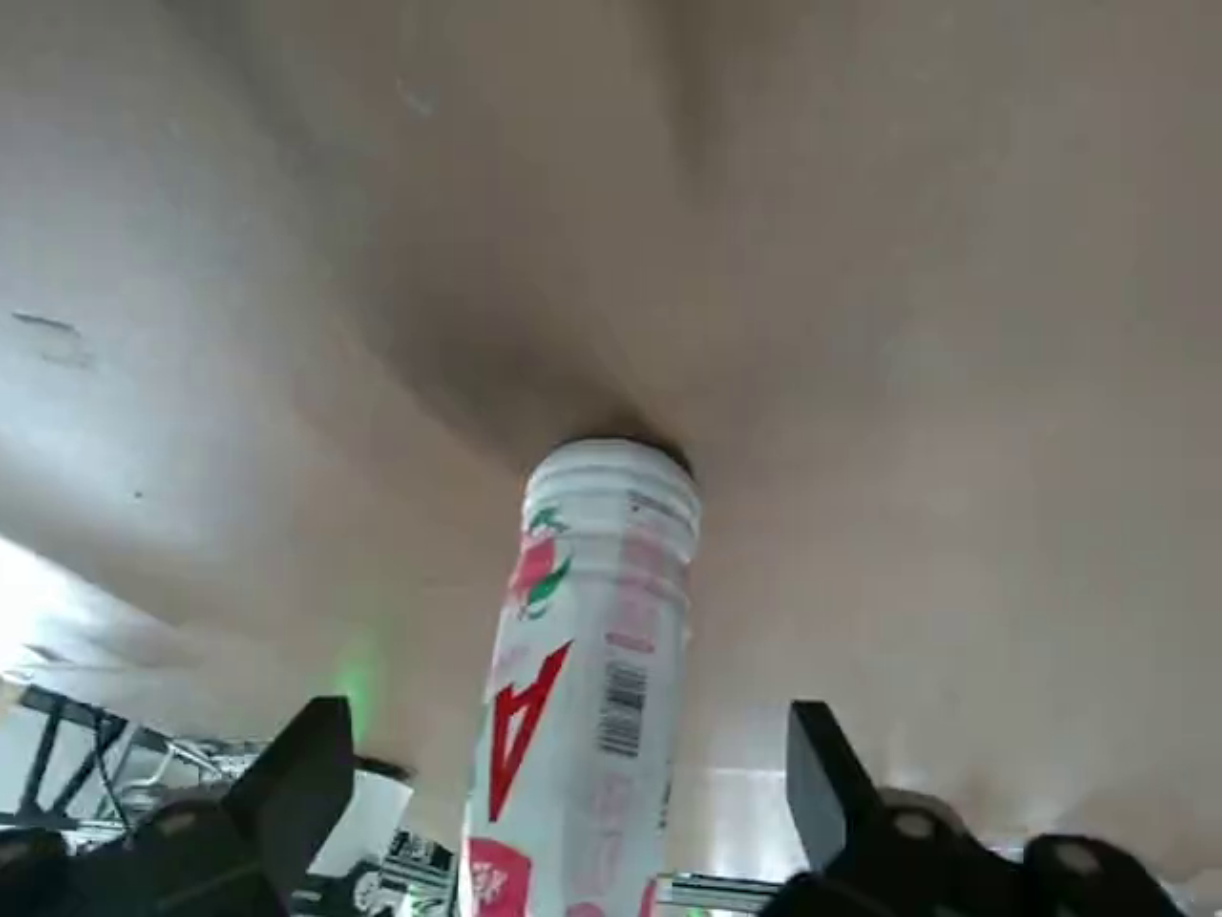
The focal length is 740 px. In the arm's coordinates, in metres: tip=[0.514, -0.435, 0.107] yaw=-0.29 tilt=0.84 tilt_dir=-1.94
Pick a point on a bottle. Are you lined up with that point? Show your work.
Bottle: at (583, 650)
Spot straight below the gripper: (624, 326)
Gap right in the picture ≈ -0.006 m
Gap up in the picture ≈ -0.054 m
Picture right, in the arm's axes = (cos(yaw), sin(yaw)) = (cos(-0.29), sin(-0.29)) = (0.958, -0.286)
Picture up, in the arm's axes = (-sin(yaw), cos(yaw)) = (0.286, 0.958)
Move = gap right × picture right + gap up × picture up = -0.006 × (0.958, -0.286) + (-0.054) × (0.286, 0.958) = (-0.021, -0.050) m
New position = tip + move = (0.514, -0.435) + (-0.021, -0.050) = (0.493, -0.485) m
Distance to move = √((-0.021)² + (-0.050)²) = 0.054 m
Lined up (within 0.02 m)? 0.054 ≥ 0.02, so no
